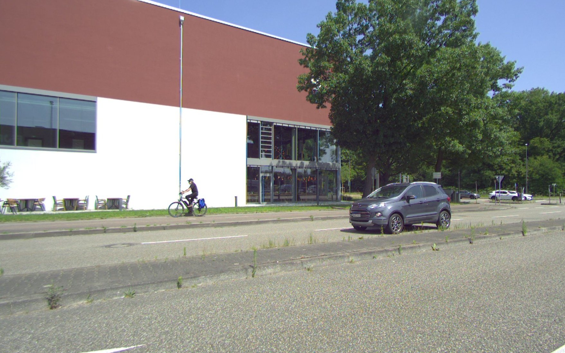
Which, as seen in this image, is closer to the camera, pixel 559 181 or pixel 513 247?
pixel 513 247

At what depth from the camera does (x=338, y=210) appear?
1833 centimetres

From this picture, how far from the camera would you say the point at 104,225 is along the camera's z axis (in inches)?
460

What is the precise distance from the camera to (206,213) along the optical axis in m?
15.7

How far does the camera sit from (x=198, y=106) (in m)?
24.8

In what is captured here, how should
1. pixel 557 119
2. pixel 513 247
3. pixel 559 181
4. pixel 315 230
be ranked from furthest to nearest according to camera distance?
pixel 557 119 → pixel 559 181 → pixel 315 230 → pixel 513 247

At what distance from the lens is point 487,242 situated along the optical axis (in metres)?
7.65

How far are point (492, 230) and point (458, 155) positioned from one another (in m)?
34.4

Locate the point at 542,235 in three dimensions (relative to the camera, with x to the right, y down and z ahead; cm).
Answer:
(717, 157, 855)

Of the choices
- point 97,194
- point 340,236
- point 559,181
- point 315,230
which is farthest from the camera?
point 559,181

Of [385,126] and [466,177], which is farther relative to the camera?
[466,177]

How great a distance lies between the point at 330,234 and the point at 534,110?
91480 mm

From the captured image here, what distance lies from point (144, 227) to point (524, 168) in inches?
3054

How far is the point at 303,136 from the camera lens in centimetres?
3392

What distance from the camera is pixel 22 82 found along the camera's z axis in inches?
772

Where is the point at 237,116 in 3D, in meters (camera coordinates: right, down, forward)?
(-3.67, -4.74, 26.39)

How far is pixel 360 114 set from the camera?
70.5 ft

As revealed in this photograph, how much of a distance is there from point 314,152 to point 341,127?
36.8 feet

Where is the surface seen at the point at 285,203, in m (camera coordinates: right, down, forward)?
(0.21, 1.92, 23.59)

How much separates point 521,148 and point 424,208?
8225cm

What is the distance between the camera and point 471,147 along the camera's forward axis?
117 feet

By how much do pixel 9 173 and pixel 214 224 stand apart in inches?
580

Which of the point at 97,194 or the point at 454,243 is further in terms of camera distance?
the point at 97,194
